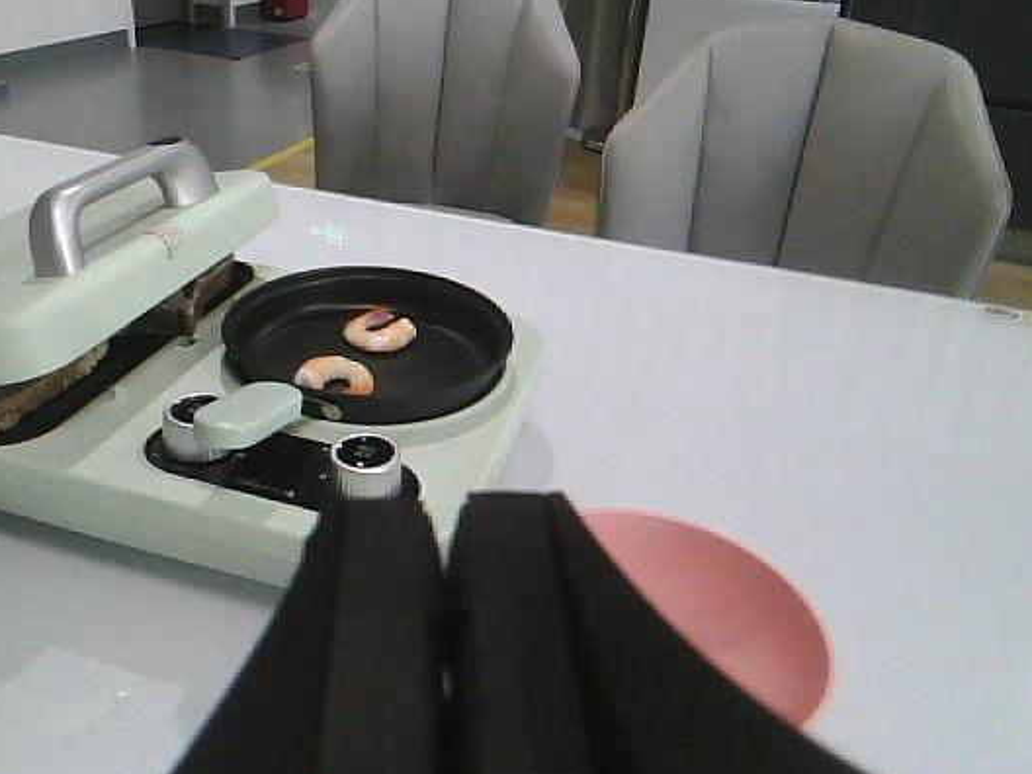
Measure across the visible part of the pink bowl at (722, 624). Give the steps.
Actual span ≈ 10.8 cm
Opposite edges: (625, 510), (832, 692)
Apparent span = √((832 − 625)² + (692 − 510)²) = 276 px
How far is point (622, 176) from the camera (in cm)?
126.5
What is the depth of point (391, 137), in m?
1.845
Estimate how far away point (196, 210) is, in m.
0.541
